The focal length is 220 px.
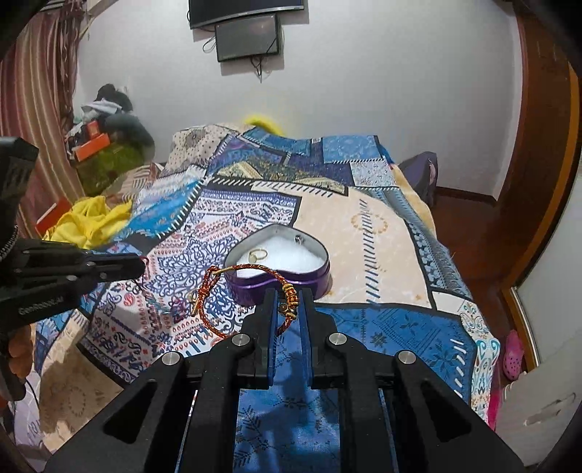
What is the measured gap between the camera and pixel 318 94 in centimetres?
118.5

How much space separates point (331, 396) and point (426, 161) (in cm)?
144.9

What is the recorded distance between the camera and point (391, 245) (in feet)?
0.845

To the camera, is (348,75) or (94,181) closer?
(348,75)

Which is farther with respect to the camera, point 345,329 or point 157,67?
point 157,67

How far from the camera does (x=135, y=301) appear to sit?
7.30 inches

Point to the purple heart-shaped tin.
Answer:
(272, 282)

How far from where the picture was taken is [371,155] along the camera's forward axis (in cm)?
64.9

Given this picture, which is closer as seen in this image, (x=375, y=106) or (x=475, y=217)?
(x=375, y=106)

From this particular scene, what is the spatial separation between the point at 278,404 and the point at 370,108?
1533 mm

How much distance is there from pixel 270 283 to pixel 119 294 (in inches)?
6.36

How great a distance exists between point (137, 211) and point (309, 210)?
512 mm

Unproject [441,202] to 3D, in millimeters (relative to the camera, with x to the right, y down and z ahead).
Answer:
(1236, -302, 1423)

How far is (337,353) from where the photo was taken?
0.233 ft

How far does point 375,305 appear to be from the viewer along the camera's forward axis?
185 millimetres

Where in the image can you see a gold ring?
(257, 254)

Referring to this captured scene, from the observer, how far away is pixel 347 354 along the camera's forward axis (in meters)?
0.069

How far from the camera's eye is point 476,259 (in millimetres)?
987

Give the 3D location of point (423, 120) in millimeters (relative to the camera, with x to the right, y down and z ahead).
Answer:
(952, -814, 1144)
